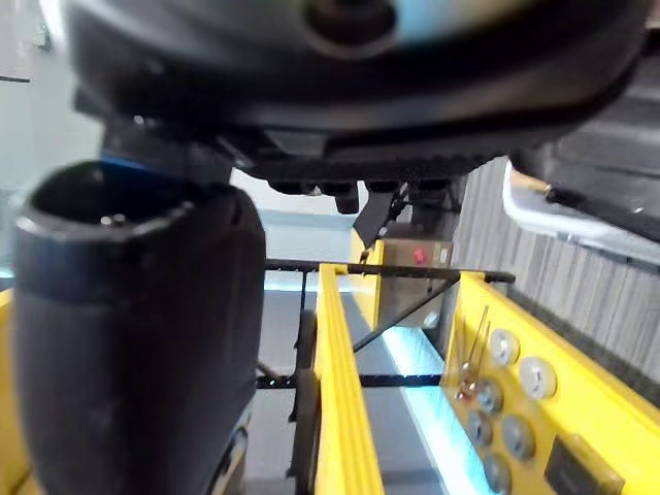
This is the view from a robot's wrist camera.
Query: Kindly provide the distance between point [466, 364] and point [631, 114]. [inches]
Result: approx. 42.4in
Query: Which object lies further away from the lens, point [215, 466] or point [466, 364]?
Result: point [466, 364]
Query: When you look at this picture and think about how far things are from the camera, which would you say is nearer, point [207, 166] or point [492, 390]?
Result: point [207, 166]
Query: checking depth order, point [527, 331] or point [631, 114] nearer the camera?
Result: point [631, 114]
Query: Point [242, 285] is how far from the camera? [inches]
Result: approx. 2.7in
